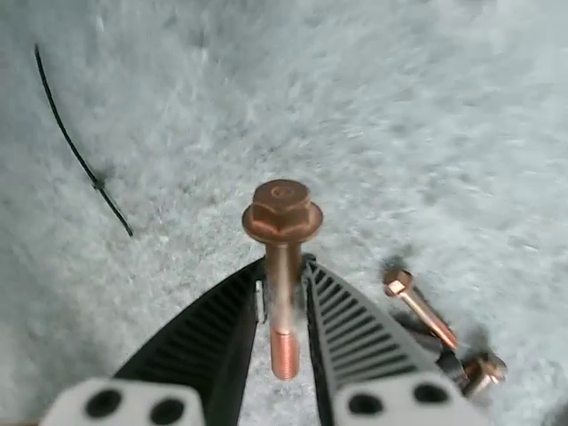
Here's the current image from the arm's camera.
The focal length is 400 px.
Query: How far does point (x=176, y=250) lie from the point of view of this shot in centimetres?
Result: Measured from the camera, point (x=176, y=250) is 23.8 cm away.
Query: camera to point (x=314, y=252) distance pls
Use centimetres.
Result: The photo places point (x=314, y=252) at a depth of 24.9 cm.
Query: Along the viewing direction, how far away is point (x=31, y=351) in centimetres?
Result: The estimated depth of point (x=31, y=351) from the camera is 24.0 cm.
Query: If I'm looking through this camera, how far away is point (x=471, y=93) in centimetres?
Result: The camera is separated from point (x=471, y=93) by 23.9 cm.
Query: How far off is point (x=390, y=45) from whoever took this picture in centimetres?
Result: The z-distance from the camera to point (x=390, y=45) is 22.6 cm.
